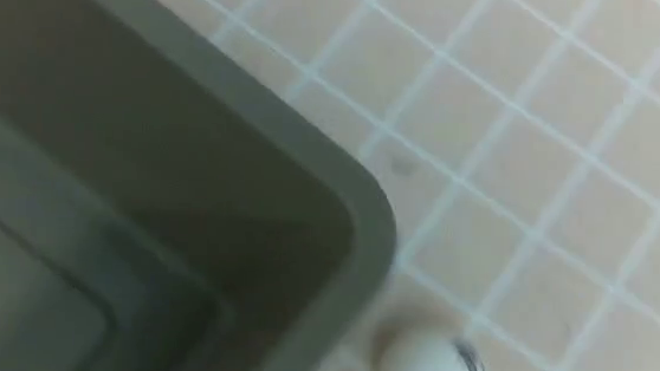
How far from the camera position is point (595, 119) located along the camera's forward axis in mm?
488

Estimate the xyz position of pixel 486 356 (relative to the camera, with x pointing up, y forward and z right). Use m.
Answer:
(-0.068, 0.426, 0.063)

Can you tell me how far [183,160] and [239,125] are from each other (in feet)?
0.117

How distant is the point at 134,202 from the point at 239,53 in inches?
3.47

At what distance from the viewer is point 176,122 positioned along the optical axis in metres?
0.360

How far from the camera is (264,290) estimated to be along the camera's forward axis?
15.11 inches

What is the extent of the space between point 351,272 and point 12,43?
0.498 ft

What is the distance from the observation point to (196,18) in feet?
1.500

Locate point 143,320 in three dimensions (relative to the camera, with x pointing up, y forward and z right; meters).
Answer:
(-0.051, 0.394, -0.070)

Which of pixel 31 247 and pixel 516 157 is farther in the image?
pixel 516 157

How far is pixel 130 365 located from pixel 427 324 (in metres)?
0.119

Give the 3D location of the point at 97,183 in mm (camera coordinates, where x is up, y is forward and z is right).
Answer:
(1, 407, -89)

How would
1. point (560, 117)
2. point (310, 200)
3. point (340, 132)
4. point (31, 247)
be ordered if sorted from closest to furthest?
point (310, 200), point (31, 247), point (340, 132), point (560, 117)

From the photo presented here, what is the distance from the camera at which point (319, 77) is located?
461 mm

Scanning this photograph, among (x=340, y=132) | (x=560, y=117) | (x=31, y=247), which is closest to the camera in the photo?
(x=31, y=247)

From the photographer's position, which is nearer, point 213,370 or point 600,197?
point 213,370

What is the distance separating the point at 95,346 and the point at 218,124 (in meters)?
0.100

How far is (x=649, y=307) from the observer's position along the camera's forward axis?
455mm

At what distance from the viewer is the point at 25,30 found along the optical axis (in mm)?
372

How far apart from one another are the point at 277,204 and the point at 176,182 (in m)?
0.044

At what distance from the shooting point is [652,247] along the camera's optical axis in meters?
0.468

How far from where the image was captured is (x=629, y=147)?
1.598 feet

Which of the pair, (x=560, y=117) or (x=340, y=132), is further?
(x=560, y=117)
